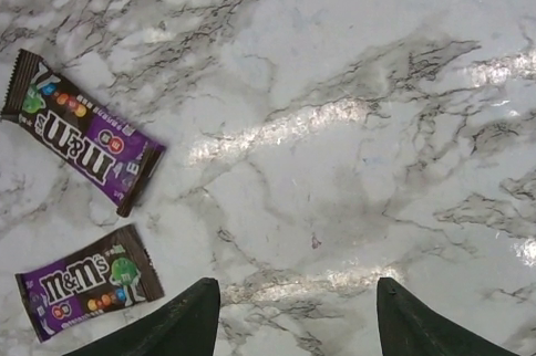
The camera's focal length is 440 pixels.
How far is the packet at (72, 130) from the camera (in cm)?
32.4
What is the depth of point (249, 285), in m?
0.32
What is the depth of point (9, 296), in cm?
39.9
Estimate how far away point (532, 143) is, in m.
0.24
